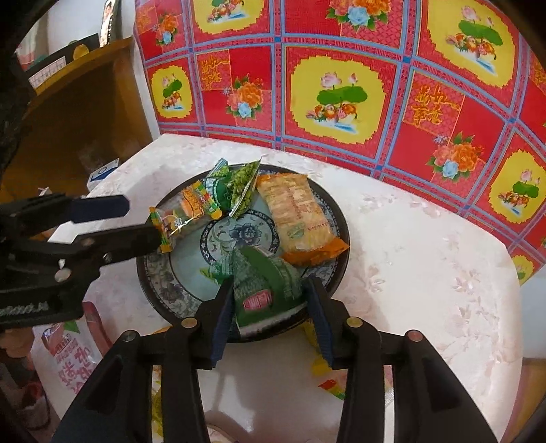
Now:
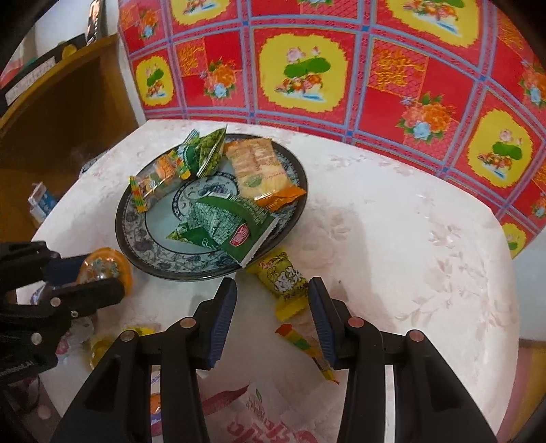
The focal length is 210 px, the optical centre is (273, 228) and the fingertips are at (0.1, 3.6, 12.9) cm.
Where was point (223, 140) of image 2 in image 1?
[257, 174]
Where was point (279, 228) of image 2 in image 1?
[323, 284]
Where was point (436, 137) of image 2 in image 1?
[463, 176]
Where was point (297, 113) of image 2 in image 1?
[327, 142]
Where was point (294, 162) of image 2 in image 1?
[331, 204]
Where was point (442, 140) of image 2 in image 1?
[467, 179]
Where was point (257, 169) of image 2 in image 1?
[298, 217]
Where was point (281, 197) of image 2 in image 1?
[324, 251]
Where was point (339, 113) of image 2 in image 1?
[371, 147]
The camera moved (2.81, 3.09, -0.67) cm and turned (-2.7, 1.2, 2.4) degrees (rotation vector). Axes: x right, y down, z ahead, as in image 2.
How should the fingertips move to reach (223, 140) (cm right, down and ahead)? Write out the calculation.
Match in image 1: (257, 174)
Lens distortion: too large to triangulate
Estimated depth: about 19.0 cm
Right of the camera: about -5.0 cm
Down from the camera: about -8.7 cm
Offset = (right, down, depth) - fingertips = (-5.0, -8.7, 19.0) - (0.1, 3.6, 12.9) = (-5.1, -12.3, 6.1) cm
Between the fingers? no
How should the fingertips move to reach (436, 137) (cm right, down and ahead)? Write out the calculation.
Match in image 1: (463, 176)
Lens distortion: too large to triangulate
Estimated depth: about 18.6 cm
Right of the camera: about 20.5 cm
Down from the camera: about -11.5 cm
Offset = (right, down, depth) - fingertips = (20.5, -11.5, 18.6) - (0.1, 3.6, 12.9) = (20.4, -15.1, 5.7) cm
Between the fingers? no
